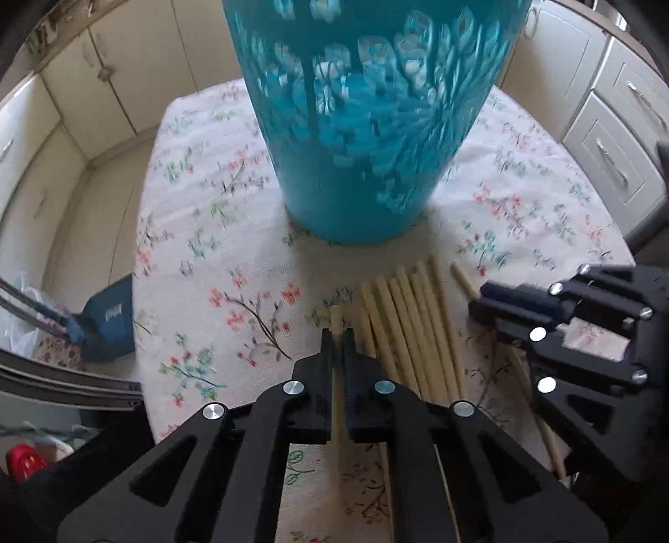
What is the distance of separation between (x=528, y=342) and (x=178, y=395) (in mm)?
184

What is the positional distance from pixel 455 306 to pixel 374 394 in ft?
0.29

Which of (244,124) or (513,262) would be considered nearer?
(513,262)

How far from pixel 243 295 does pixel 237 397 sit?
0.189ft

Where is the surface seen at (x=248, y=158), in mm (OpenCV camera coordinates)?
(-70, -92, 190)

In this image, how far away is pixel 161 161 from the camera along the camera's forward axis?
0.19 metres

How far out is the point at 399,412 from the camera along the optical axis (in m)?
0.07

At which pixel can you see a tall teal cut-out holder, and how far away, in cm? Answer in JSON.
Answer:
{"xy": [356, 146], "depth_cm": 8.3}

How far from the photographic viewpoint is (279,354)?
12.9 cm

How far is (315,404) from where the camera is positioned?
75 mm

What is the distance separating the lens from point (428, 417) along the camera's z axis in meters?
0.06

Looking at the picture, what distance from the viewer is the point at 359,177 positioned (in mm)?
99

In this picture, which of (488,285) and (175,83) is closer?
(488,285)

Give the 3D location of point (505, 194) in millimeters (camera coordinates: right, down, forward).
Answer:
(150, -66, 180)

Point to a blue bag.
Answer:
(109, 322)

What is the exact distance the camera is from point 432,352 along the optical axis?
0.13 metres

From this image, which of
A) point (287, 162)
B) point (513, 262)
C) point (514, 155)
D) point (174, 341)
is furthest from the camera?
point (514, 155)

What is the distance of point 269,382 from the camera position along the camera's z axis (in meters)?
0.12

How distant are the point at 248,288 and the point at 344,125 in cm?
10.4
